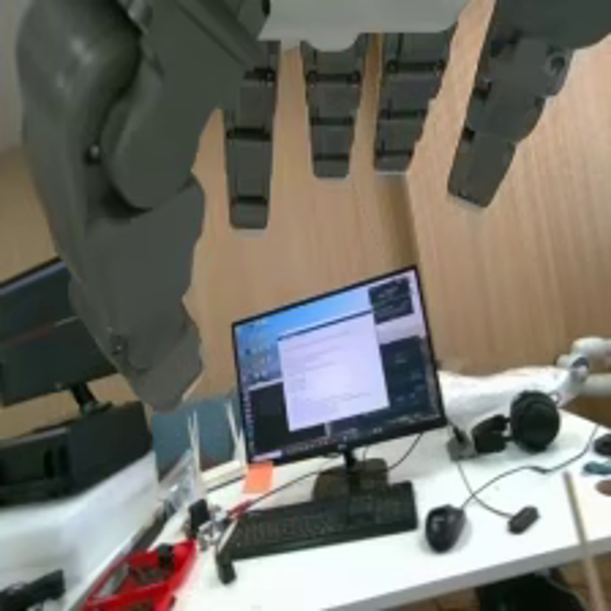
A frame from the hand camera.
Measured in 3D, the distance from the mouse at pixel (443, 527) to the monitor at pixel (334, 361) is 44cm.
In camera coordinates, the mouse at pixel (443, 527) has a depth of 66cm.
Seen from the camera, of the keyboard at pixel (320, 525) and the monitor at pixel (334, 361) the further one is the monitor.
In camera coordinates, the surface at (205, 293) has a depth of 226cm.
